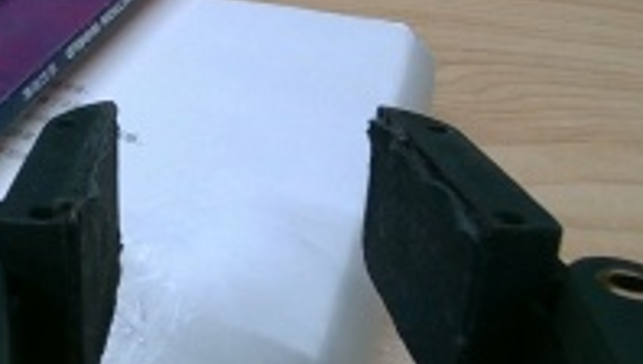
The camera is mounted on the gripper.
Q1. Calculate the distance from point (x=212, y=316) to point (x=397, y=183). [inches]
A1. 2.0 inches

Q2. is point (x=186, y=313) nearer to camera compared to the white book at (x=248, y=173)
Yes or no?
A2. Yes

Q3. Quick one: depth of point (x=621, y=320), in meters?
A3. 0.069 meters

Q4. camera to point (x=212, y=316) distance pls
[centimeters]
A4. 12.8 centimeters

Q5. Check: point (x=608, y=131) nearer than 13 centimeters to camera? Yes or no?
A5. No

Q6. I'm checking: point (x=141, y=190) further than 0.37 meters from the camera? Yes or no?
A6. No

